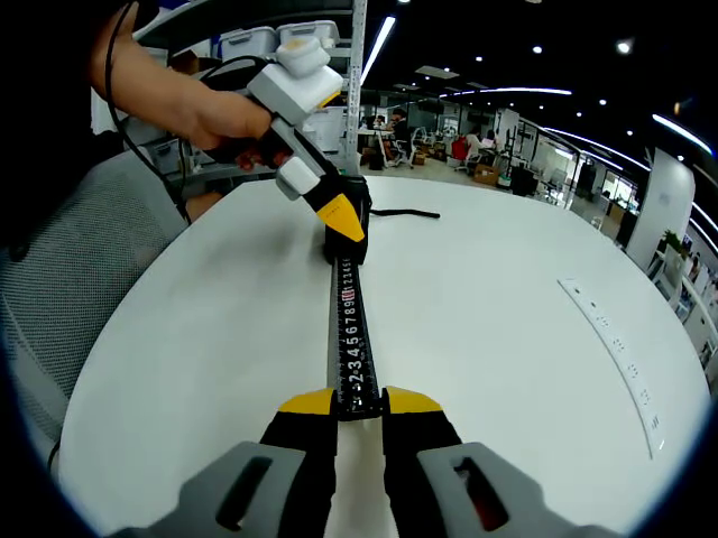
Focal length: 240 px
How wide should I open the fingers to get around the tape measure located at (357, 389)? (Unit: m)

Around 0.023m.

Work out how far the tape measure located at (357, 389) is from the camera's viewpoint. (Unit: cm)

Around 11.7cm.

